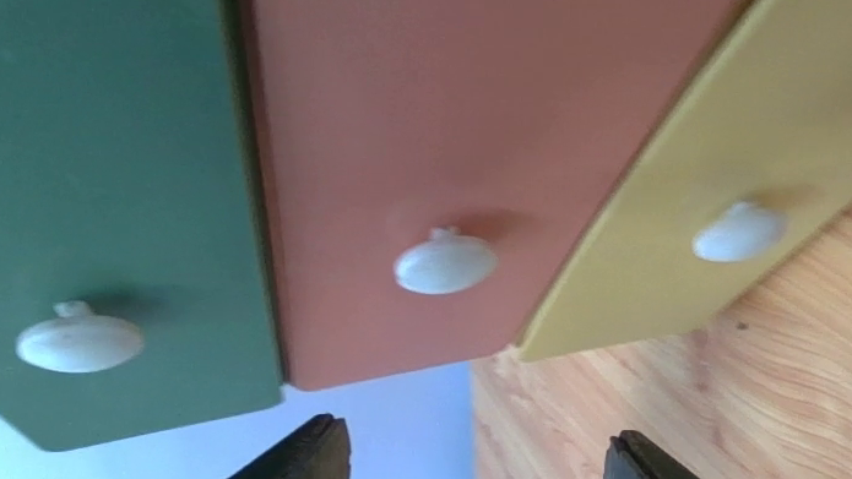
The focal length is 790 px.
Poking the white knob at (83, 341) so it moves away from the image's vertical centre line: left or right side? Return JSON.
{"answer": "right"}

Which half of the photo should I crop off to keep the white knob, left or right? Return JSON.
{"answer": "right"}

